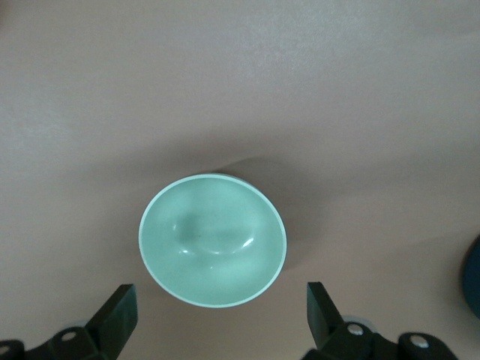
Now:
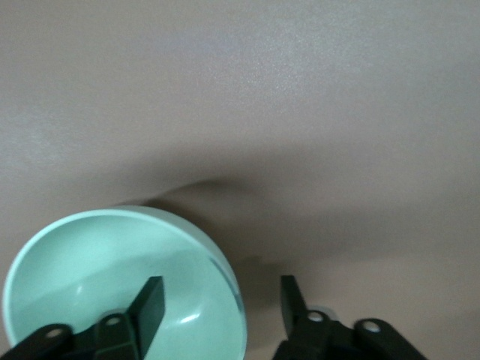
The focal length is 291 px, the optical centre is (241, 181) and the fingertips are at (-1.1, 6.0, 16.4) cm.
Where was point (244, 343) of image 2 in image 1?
[282, 262]
